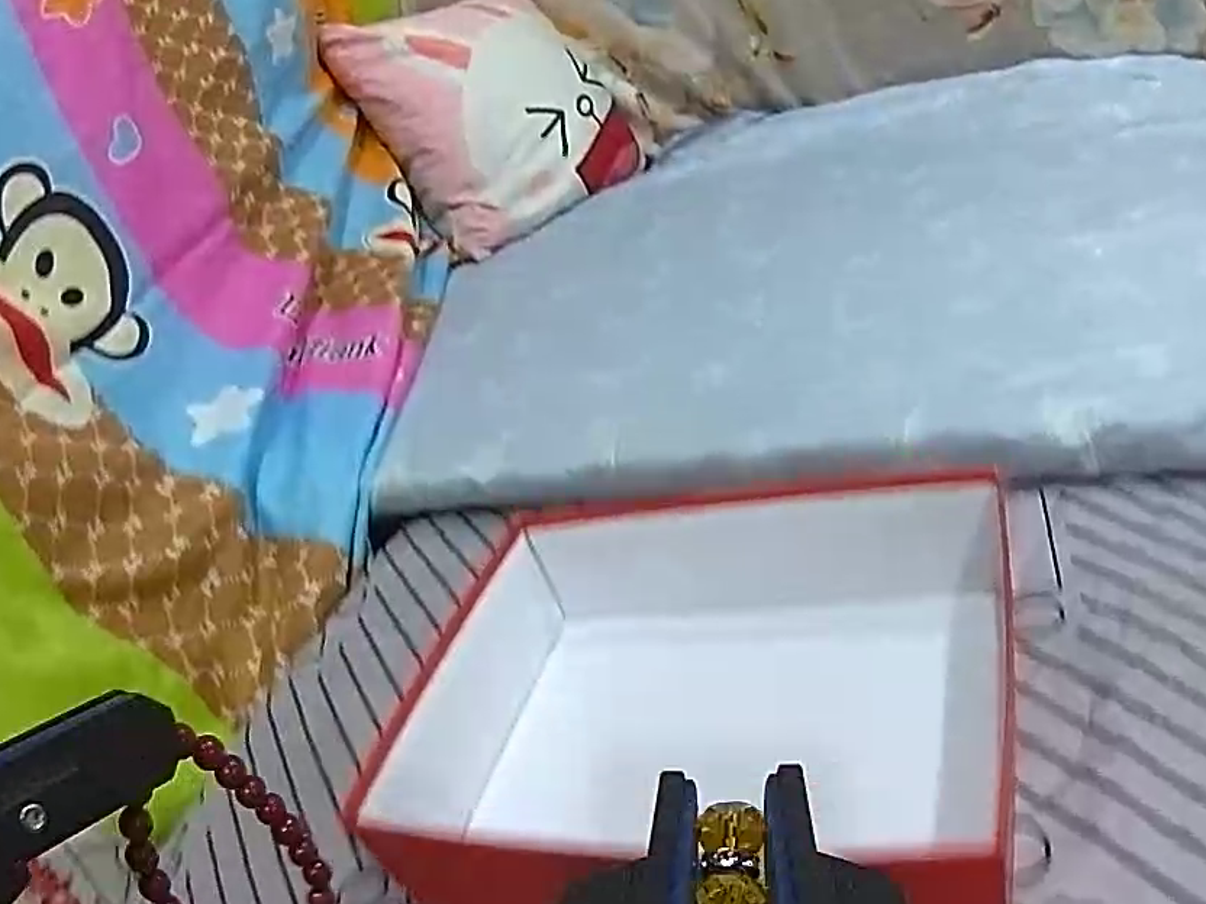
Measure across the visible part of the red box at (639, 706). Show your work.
True span ~ 24.1 cm
Edge pixels: (400, 701), (1010, 715)
Span in pixels = sqrt((1010 - 400)**2 + (715 - 701)**2) = 610 px
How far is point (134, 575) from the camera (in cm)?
47.6
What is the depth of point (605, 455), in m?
0.511
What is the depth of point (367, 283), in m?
0.754
